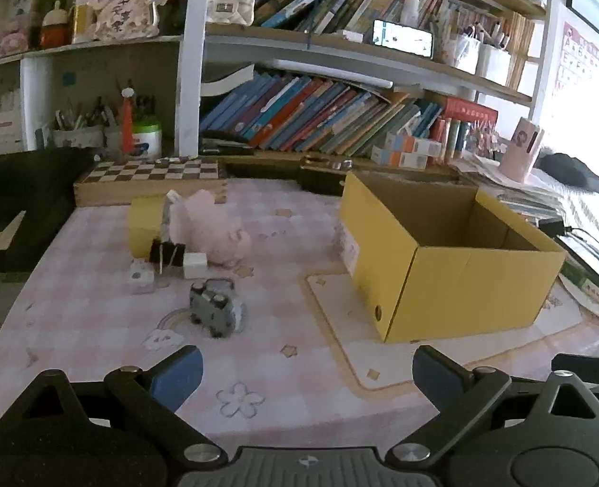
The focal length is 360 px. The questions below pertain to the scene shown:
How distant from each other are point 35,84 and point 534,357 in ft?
3.64

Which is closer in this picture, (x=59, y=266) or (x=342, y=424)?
(x=342, y=424)

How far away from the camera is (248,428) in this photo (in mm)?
252

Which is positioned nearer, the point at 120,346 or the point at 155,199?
the point at 120,346

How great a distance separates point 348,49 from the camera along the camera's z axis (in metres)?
0.71

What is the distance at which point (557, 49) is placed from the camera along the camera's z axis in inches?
41.78

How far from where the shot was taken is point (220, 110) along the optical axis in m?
0.77

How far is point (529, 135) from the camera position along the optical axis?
0.73 meters

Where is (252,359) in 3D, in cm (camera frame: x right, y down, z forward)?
(-4.5, 10.8, 32.1)

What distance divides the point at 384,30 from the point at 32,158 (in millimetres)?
840

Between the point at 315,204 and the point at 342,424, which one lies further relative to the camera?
the point at 315,204

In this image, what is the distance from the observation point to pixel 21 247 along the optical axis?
0.41 m

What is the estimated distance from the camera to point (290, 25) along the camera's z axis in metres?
0.72

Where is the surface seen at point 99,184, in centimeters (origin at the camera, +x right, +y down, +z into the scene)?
(-35.2, -10.8, 55.3)

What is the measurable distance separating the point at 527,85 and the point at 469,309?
0.94 metres

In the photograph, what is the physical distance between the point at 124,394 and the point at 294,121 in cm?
81.3

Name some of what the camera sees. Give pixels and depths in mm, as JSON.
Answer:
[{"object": "yellow block", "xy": [144, 227], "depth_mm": 398}, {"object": "grey toy car", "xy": [217, 306], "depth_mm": 326}, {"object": "white eraser", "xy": [194, 265], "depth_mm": 408}, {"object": "black binder clip", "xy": [167, 253], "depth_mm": 397}, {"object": "pink checked tablecloth", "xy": [272, 377], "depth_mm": 302}, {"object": "chessboard box", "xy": [153, 180], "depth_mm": 579}]

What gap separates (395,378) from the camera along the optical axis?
31.6cm
